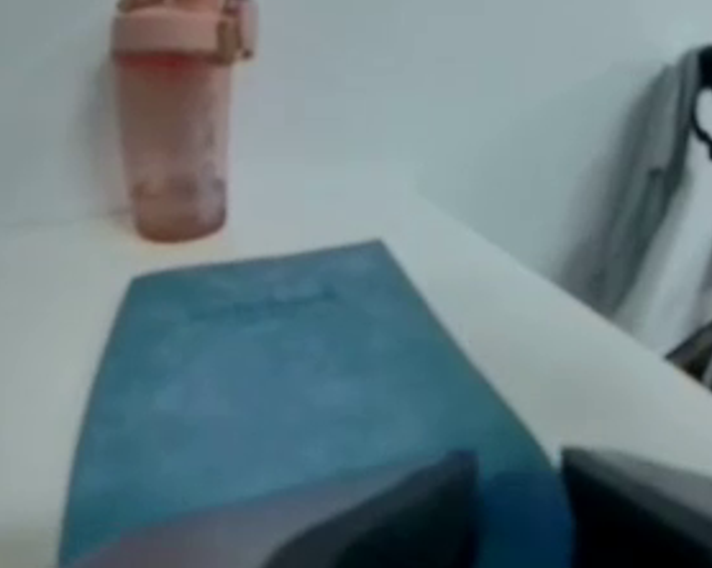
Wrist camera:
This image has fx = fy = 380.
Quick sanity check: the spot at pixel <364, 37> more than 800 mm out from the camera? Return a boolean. false
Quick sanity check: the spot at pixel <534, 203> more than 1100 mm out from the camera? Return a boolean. false
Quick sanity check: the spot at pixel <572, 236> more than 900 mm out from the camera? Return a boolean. false
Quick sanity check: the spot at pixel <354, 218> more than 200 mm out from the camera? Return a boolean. true
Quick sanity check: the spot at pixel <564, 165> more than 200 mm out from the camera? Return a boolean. true
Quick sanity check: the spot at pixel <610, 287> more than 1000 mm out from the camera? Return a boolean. false
